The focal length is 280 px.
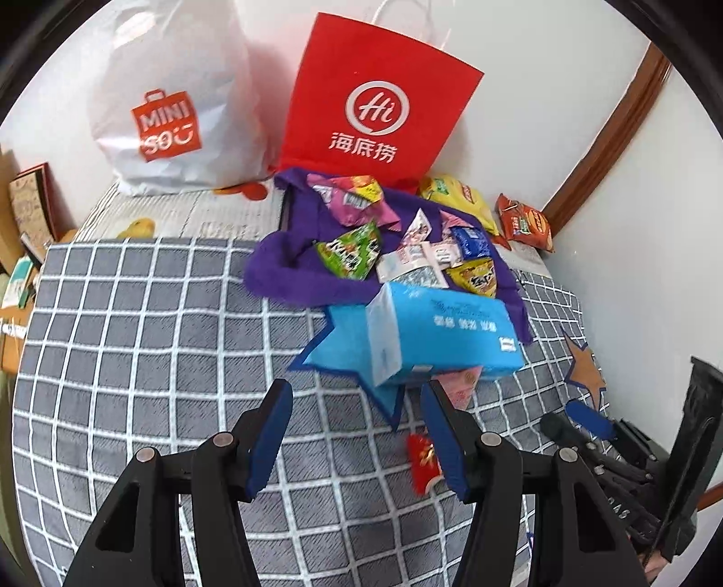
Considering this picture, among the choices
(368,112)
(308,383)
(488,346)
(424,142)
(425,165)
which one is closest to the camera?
(308,383)

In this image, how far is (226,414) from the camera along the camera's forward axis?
0.611 ft

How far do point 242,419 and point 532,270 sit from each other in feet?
1.981

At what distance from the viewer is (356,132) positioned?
341 millimetres

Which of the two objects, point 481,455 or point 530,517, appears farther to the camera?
point 530,517

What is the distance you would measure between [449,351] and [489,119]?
479 millimetres

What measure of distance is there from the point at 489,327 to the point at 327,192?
24.6 centimetres

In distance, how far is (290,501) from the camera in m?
0.159

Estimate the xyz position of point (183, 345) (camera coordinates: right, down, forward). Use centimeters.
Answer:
(-15.3, 4.2, 20.2)

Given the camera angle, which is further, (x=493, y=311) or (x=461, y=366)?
(x=493, y=311)

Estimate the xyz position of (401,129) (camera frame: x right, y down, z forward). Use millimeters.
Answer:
(56, -232, 343)

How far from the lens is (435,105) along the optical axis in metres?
0.310

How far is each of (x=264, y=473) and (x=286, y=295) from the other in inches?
7.74

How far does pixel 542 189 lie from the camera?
0.580m

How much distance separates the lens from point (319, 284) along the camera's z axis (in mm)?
255

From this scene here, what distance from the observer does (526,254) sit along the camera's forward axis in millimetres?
551

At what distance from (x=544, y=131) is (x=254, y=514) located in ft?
2.536

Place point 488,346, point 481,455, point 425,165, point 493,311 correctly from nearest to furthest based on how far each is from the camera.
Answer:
point 481,455
point 488,346
point 493,311
point 425,165

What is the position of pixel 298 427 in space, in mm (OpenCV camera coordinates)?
(-50, 106, 200)

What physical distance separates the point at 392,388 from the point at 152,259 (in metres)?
0.280

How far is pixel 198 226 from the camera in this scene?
0.290m

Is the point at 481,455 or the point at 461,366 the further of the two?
the point at 461,366

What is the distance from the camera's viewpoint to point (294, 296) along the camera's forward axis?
0.839ft
